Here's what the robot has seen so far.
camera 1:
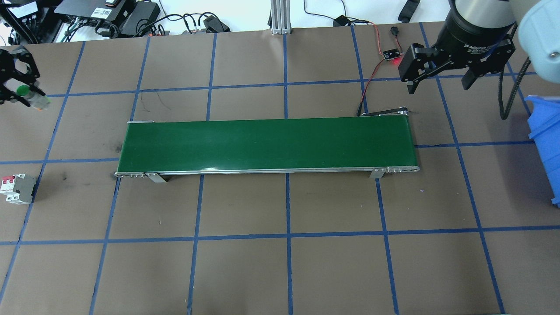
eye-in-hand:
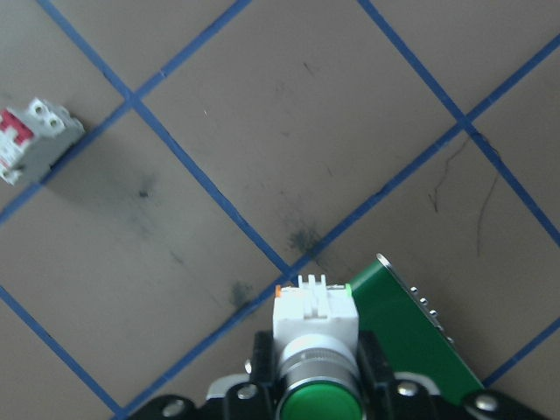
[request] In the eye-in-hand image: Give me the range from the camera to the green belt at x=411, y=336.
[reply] 366 mm
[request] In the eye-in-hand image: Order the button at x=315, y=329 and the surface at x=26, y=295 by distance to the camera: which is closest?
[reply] the button at x=315, y=329
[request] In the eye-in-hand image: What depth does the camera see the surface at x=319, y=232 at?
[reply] 427 mm
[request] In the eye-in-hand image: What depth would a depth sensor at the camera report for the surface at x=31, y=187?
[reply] 413 mm
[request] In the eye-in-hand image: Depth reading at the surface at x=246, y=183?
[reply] 420 mm
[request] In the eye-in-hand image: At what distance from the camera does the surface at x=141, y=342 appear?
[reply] 432 mm
